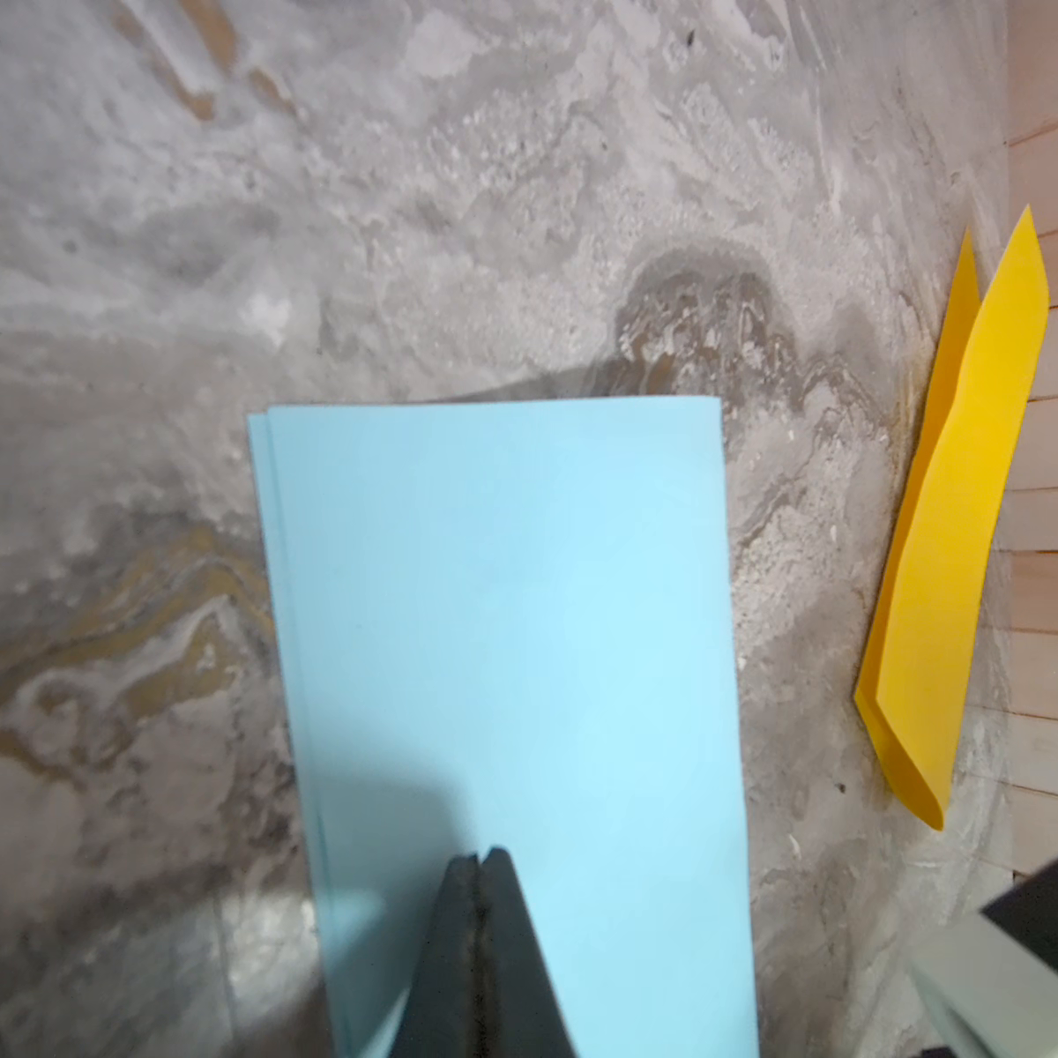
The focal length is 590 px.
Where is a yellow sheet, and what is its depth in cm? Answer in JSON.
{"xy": [913, 677], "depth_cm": 24.0}
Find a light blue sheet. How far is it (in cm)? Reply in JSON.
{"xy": [496, 548], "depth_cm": 9.7}
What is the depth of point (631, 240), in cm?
12.9
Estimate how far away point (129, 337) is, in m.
0.07
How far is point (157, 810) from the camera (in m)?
0.07
